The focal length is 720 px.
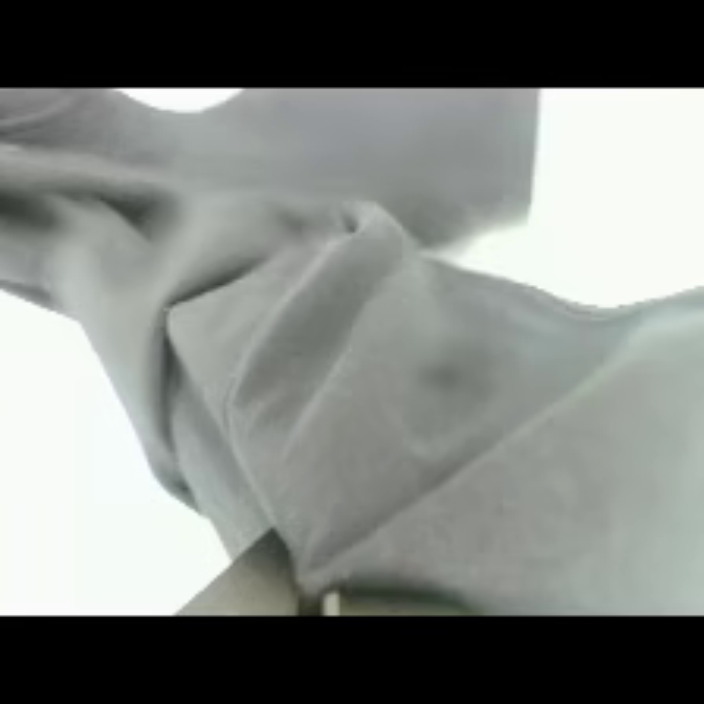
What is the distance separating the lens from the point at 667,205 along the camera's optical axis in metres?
0.406

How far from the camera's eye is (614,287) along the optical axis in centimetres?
41.7

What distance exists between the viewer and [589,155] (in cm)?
42.4

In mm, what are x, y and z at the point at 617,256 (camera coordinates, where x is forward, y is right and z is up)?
(418, 180, 78)

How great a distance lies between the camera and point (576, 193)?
0.428 meters

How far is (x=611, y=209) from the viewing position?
16.54 inches

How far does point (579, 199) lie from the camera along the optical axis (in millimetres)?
428

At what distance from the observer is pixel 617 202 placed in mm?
419

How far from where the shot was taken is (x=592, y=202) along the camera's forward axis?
1.393ft

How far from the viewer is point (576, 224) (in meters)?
0.429

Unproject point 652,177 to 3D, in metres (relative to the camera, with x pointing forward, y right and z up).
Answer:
(0.410, 0.196, 0.121)
